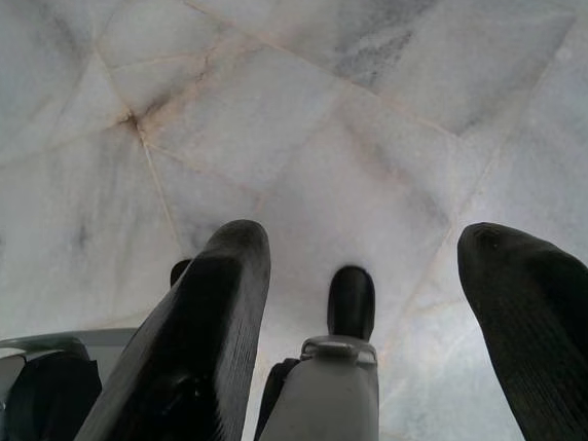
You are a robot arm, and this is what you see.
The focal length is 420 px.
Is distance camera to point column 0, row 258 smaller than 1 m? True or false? true
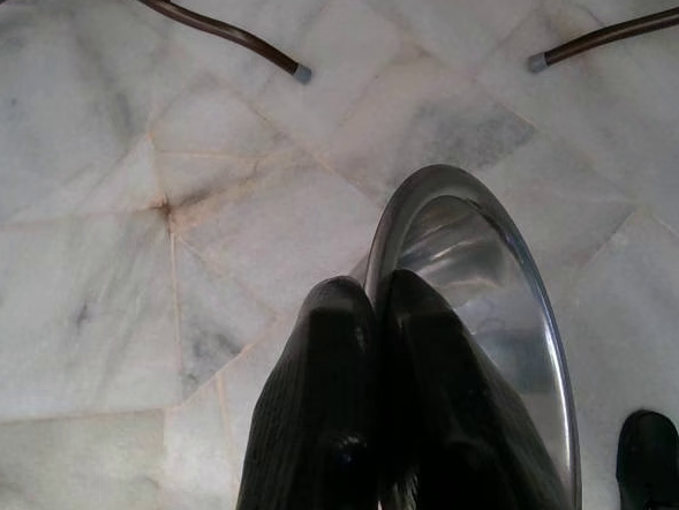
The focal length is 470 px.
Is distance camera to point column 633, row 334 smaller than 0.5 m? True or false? false
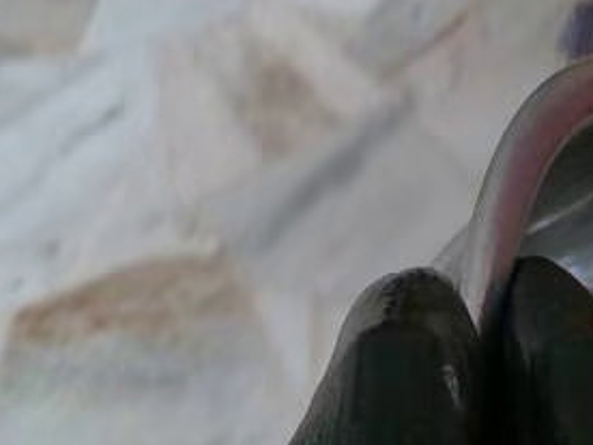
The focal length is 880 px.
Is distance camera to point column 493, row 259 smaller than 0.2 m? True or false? true
